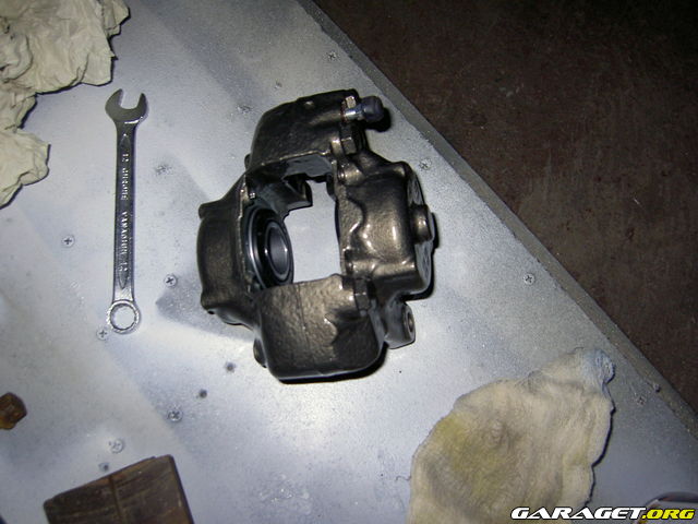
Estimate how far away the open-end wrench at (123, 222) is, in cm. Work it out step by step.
Edge pixels: (122, 89), (122, 334)
True span parallel to the image plane ~ 15.7 cm
Apparent span = 334 - 89 = 245 px
Focal length ~ 680 px
Depth = focal length * true span / apparent span = 680 * 15.7 / 245 = 43.6 cm
